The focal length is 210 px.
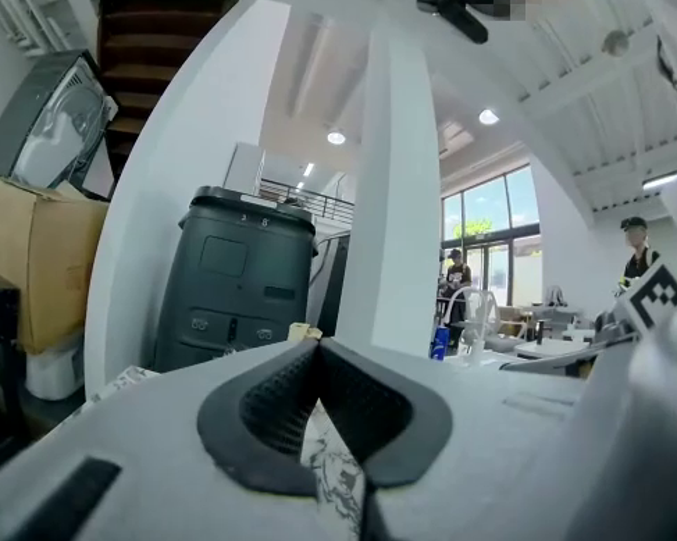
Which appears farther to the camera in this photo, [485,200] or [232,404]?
[485,200]

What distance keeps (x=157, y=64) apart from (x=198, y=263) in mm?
1995

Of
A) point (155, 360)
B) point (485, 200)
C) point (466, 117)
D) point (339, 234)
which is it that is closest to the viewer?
point (155, 360)

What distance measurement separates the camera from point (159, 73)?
2.931ft

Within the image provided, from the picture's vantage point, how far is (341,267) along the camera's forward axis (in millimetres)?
1060

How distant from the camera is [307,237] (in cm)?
84.1

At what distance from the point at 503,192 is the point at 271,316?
6941mm

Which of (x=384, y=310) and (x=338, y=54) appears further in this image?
(x=338, y=54)

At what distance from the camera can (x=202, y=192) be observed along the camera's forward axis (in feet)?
1.998

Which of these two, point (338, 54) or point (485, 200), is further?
point (485, 200)

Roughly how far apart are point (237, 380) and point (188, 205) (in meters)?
1.213

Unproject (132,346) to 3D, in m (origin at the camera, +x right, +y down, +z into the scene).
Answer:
(-0.787, 0.339, 0.598)

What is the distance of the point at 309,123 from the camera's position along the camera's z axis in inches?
202.48

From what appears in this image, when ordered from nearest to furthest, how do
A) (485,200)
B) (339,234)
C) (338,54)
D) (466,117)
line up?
(339,234), (338,54), (466,117), (485,200)

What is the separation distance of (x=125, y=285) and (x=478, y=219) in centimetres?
739.0

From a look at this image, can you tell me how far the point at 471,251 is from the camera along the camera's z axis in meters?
5.879

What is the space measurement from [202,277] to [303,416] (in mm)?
709

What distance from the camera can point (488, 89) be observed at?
325.9cm

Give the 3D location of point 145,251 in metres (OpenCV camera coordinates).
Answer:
(-0.729, -0.047, 0.609)

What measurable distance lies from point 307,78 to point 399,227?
568.3 centimetres

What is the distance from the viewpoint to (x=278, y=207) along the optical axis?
699mm

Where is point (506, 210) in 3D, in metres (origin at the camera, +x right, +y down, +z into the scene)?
(4.718, -1.474, 4.918)

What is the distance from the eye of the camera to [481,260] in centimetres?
557.6
